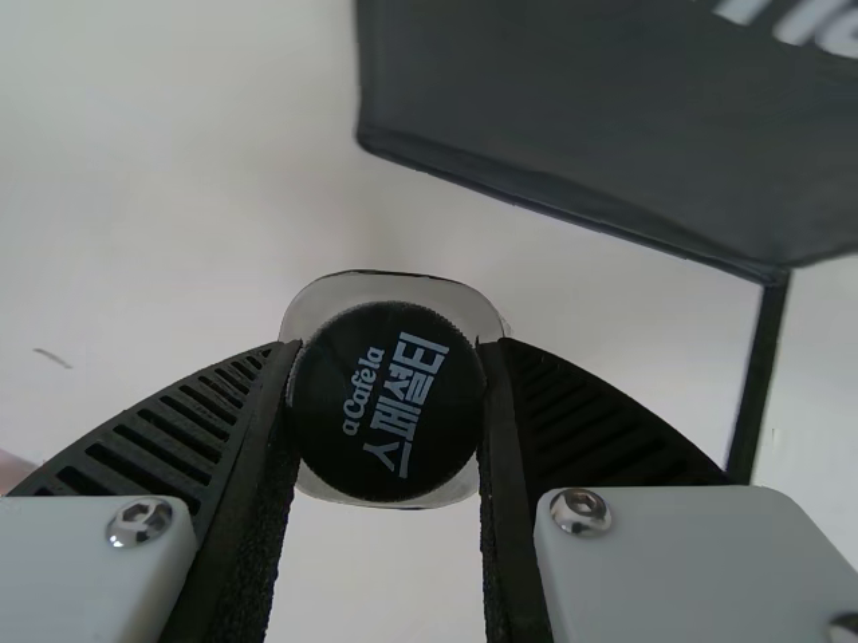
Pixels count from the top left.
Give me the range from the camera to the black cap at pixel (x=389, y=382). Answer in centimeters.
It's roughly 9.6 cm from the lens.
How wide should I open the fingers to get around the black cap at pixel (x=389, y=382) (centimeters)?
3.5 cm, roughly.
